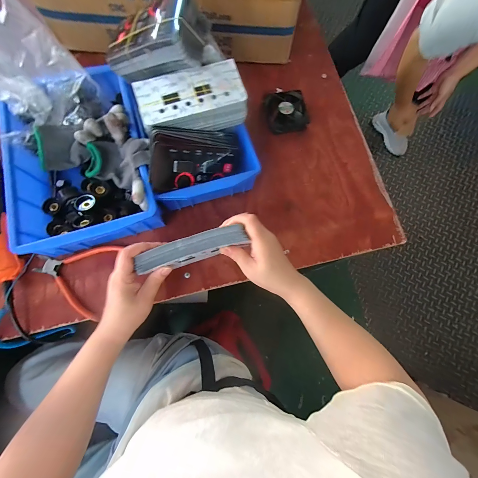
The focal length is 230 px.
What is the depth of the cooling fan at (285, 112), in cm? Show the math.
Endpoints: (263, 112), (307, 112)
Actual span ≈ 9.1 cm
Span in pixels = 307 - 263 = 44 px
Depth = focal length * actual span / span in pixels = 230 * 9.1 / 44 = 47.6 cm
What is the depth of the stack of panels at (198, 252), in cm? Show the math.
Endpoints: (133, 267), (246, 232)
Actual span ≈ 16.2 cm
Span in pixels = sqrt((246 - 133)^2 + (267 - 232)^2) = 118 px
Depth = focal length * actual span / span in pixels = 230 * 16.2 / 118 = 31.6 cm
